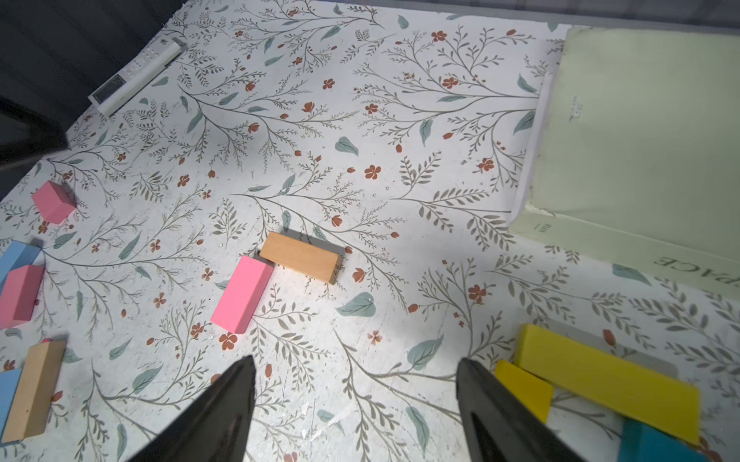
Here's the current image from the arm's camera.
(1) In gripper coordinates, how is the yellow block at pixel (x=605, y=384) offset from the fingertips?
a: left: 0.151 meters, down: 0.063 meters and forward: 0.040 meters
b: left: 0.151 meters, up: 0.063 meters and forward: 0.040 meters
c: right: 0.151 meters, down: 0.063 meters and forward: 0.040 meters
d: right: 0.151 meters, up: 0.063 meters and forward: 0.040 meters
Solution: c
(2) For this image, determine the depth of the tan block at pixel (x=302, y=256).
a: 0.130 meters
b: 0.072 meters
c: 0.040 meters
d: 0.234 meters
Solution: d
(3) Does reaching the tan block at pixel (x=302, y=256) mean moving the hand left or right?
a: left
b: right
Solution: a
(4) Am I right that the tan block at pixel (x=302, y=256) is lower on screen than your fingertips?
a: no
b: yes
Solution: a
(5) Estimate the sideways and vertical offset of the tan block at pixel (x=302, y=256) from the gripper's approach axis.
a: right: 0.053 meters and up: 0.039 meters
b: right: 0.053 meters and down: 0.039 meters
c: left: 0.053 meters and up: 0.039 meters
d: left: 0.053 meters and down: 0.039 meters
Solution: d
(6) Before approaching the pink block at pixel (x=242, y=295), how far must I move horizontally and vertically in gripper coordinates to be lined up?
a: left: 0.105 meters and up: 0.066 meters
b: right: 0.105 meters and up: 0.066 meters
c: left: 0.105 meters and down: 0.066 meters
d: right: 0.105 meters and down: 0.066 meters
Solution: c
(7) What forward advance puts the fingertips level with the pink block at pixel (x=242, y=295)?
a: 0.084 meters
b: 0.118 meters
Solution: b
